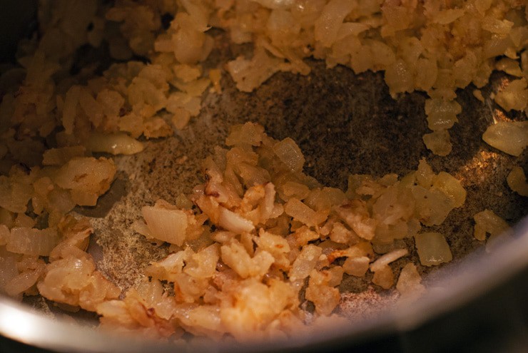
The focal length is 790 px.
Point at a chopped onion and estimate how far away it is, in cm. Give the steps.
Position in the image: (113, 143)
Opposite edges: (85, 141), (143, 147)
Size in the image = √((143 - 85)² + (147 - 141)²) = 58 px
Physical size ≈ 1.5 cm
Depth = focal length · physical size / size in the image = 790 · 1.5 / 58 = 20.4 cm
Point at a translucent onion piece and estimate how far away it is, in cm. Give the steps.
Position in the image: (32, 241)
Opposite edges: (7, 241), (59, 239)
Size in the image = √((59 - 7)² + (241 - 239)²) = 52 px
Physical size ≈ 1.2 cm
Depth = focal length · physical size / size in the image = 790 · 1.2 / 52 = 18.2 cm
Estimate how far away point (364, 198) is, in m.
0.187
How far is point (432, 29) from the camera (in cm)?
19.9
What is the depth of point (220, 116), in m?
0.204
